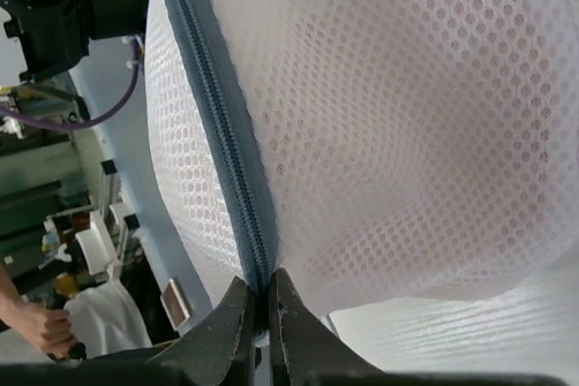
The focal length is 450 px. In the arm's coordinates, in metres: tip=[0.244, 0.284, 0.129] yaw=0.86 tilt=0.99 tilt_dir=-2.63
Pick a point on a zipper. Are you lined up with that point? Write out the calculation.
Zipper: pixel (256, 258)
Where the gripper would land if it went straight down: (477, 180)
Error right in the image ≈ 0.010 m, ignoring height (the point only appears left of the landing spot because of the viewpoint)
Error up in the image ≈ 0.018 m, ignoring height (the point only appears below the landing spot because of the viewpoint)
Image right, in the arm's axes = (cos(yaw), sin(yaw)) = (cos(0.86), sin(0.86)) = (0.652, 0.758)
Image up, in the arm's axes = (-sin(yaw), cos(yaw)) = (-0.758, 0.652)
Move = error right × image right + error up × image up = 0.010 × (0.652, 0.758) + 0.018 × (-0.758, 0.652) = (-0.007, 0.019) m
Goal = tip + move = (0.244, 0.284) + (-0.007, 0.019) = (0.237, 0.303) m
Distance to move = √((-0.007)² + 0.019²) = 0.02025 m
Lined up (within 0.02 m)? 0.02025 ≥ 0.02, so no
